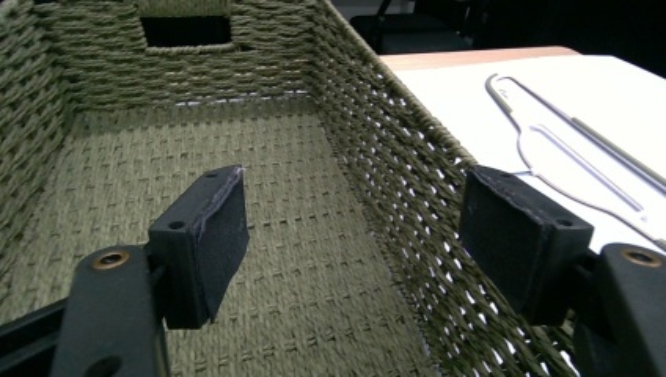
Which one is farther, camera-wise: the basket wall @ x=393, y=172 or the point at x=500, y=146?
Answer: the point at x=500, y=146
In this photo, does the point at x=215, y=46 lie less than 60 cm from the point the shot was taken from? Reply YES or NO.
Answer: YES
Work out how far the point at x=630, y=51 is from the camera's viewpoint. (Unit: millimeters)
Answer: 932 mm
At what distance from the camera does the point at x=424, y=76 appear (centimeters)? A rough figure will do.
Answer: 50 cm
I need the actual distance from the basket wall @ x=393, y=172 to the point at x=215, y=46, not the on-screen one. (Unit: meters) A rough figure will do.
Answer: 0.24 m
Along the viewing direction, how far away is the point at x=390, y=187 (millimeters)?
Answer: 237 mm
